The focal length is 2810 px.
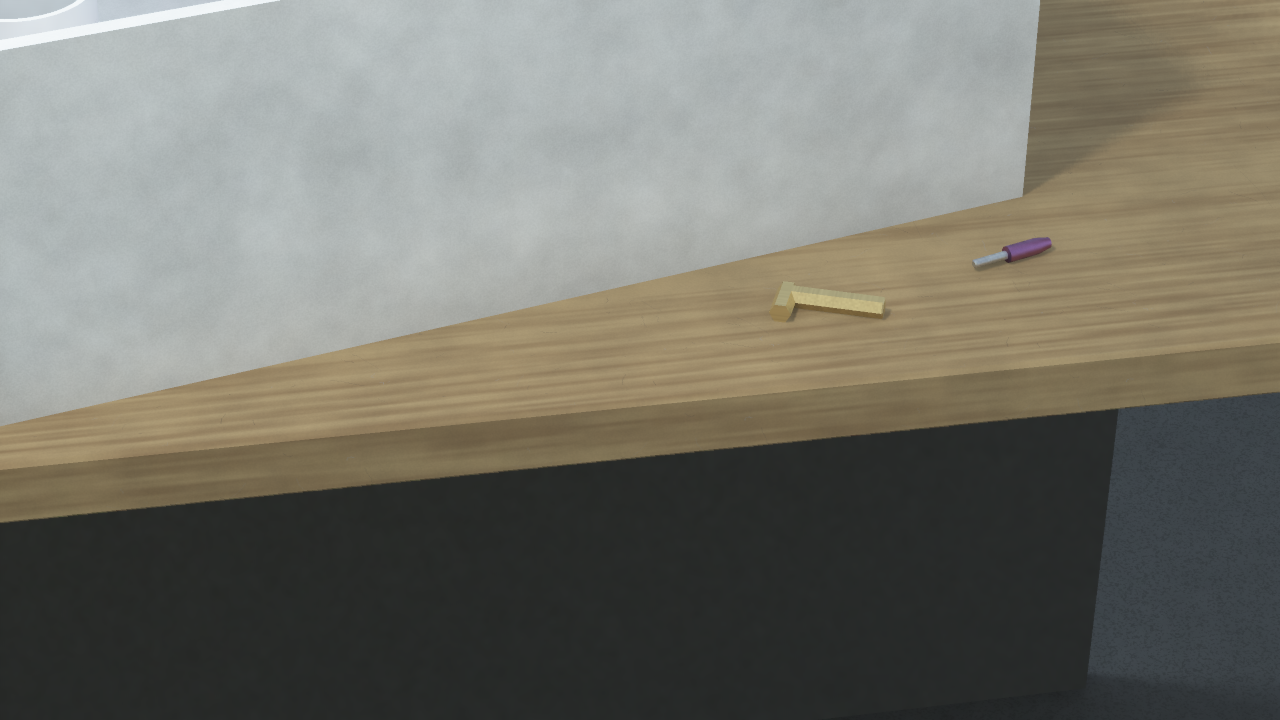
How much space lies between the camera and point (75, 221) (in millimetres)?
1132

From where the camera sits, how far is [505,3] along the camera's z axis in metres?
1.161

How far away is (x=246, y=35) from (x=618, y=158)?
185mm

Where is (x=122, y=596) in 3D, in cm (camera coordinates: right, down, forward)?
(-37.4, 17.1, 203.5)

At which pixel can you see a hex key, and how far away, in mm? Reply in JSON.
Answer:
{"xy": [824, 302], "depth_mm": 1240}

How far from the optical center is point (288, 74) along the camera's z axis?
1.137 metres

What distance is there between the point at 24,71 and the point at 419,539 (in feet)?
3.275

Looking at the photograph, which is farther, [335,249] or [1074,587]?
[1074,587]

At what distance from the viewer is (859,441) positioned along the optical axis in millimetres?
2078

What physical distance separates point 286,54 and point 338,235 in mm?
90

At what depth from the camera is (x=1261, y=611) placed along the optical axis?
7.670 feet

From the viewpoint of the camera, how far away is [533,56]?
1.180 metres

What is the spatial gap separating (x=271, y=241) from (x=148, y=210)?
2.23 inches

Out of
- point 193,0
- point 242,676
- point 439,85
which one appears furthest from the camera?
point 242,676

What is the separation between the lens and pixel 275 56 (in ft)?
3.709

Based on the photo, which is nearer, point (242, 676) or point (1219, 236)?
point (1219, 236)

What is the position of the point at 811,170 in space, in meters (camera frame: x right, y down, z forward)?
(0.077, -0.086, 1.271)

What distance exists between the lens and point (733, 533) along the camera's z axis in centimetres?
210.4
